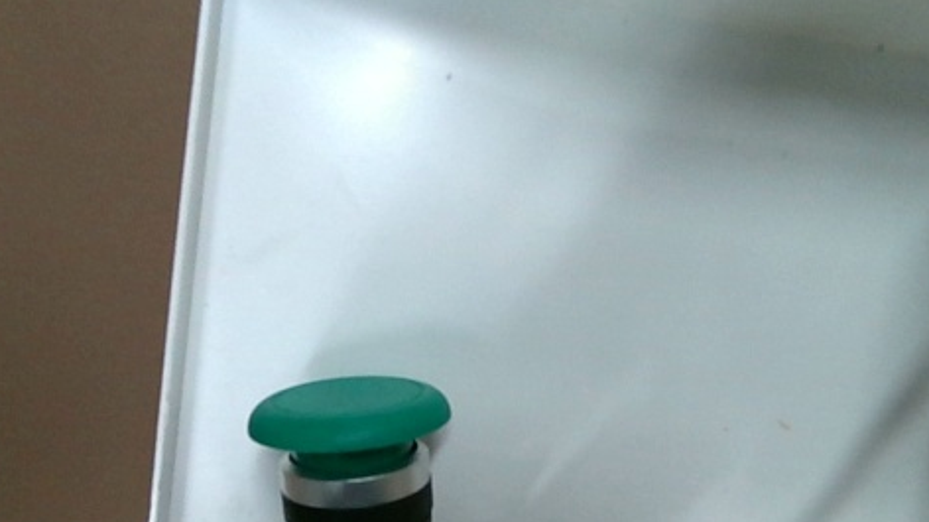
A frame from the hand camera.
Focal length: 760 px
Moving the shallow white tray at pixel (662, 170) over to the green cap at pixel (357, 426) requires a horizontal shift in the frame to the left.
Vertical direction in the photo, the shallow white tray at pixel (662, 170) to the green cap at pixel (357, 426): down.
